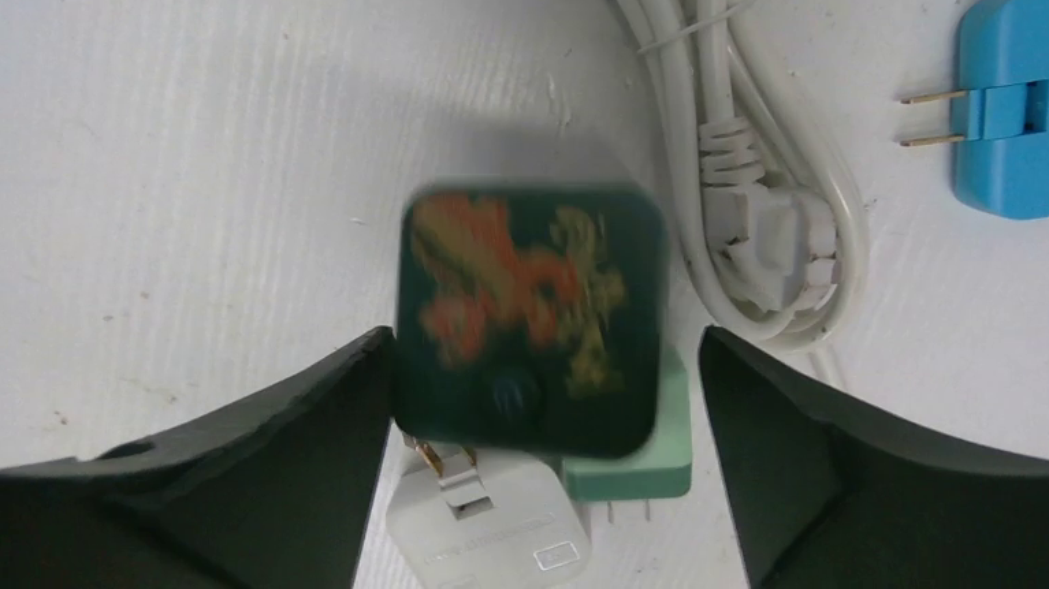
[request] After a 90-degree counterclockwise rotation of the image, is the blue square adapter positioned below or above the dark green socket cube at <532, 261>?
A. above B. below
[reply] A.
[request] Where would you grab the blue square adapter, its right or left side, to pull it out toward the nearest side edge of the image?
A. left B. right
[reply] B.
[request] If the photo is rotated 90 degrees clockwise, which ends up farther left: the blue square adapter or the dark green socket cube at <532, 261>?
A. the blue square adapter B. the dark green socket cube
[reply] B.
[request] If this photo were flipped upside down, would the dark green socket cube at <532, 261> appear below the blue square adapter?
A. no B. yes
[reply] A.
